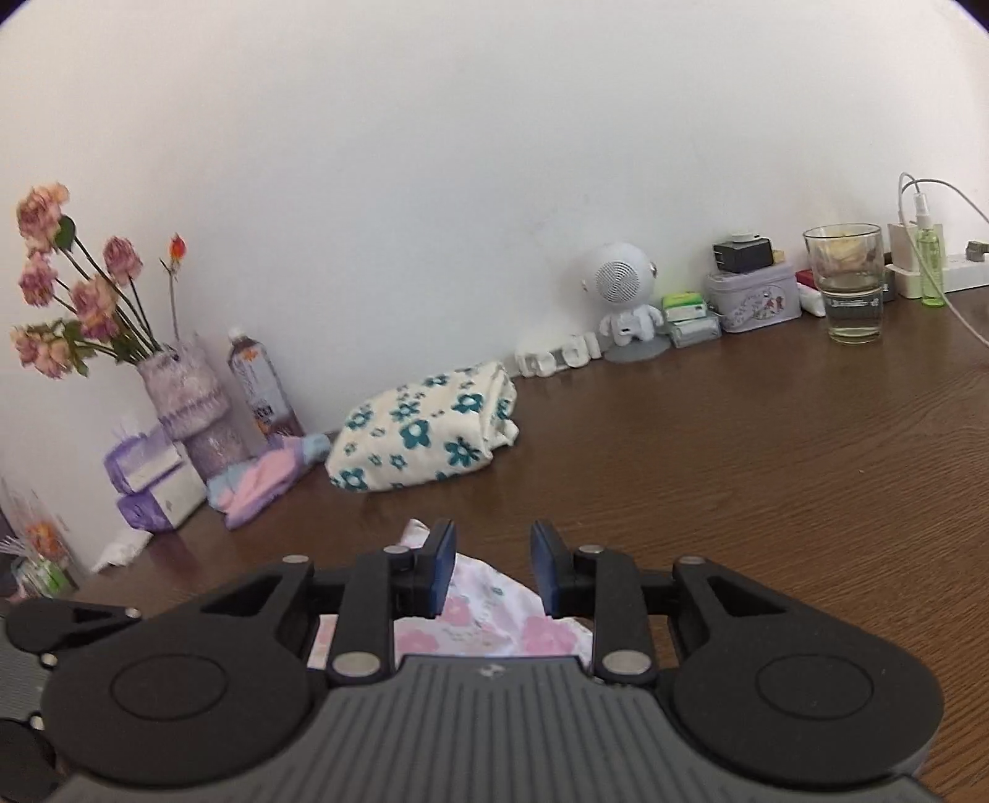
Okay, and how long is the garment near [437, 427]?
roughly 18 cm
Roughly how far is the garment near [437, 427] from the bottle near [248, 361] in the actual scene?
roughly 40 cm
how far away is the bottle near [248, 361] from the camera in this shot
roughly 61 cm
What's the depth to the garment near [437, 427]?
roughly 38 cm
